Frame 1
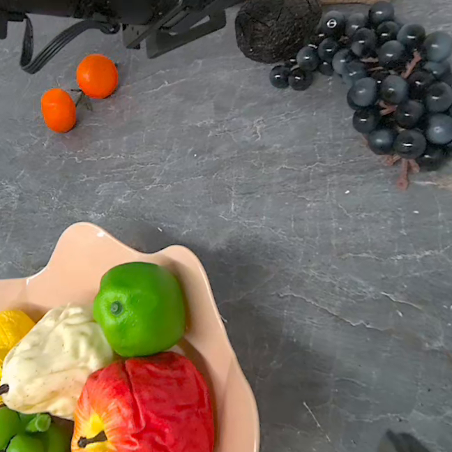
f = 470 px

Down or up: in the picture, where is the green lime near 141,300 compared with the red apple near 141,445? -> Up
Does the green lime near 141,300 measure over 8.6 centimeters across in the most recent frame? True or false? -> False
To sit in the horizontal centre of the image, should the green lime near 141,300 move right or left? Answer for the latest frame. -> Right
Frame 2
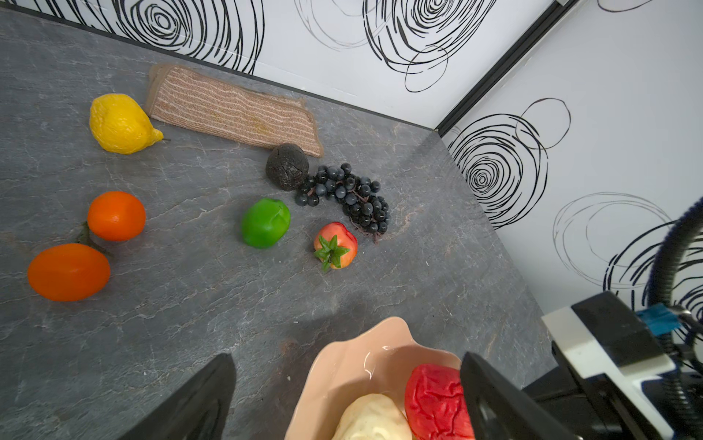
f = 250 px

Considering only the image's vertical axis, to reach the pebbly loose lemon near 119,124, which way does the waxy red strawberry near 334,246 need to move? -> Up
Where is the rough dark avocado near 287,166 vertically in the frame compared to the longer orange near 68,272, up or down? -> Up
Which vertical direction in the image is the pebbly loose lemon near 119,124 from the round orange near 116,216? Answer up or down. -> Up
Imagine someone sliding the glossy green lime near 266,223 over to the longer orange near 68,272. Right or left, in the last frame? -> Left
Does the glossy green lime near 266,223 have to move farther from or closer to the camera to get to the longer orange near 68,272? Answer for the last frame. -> Closer
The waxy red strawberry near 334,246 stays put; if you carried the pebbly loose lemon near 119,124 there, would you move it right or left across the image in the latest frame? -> Right
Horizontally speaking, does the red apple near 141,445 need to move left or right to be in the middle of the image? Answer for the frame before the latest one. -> Right
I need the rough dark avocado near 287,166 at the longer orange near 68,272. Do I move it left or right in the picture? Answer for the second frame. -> Left
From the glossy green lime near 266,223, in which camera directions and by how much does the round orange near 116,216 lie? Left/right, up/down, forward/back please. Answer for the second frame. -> 11.0 centimeters left / 0.5 centimeters up / 6.3 centimeters back
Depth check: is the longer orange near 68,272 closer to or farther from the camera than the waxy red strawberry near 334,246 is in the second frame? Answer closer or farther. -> Closer
